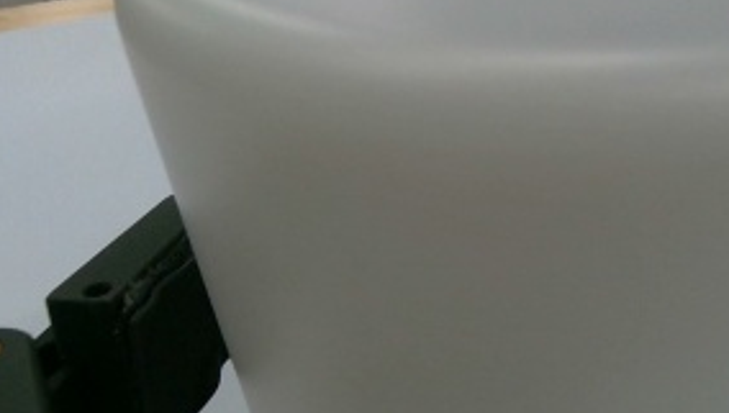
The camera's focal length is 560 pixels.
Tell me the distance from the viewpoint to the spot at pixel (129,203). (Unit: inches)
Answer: Approximately 9 in.
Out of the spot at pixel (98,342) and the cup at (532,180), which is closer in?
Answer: The cup at (532,180).
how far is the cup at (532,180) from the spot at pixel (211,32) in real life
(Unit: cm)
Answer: Approximately 3 cm.
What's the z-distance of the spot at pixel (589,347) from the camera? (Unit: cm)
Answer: Approximately 5 cm.
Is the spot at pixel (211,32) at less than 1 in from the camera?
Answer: No.
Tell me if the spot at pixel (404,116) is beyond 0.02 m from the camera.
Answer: Yes.
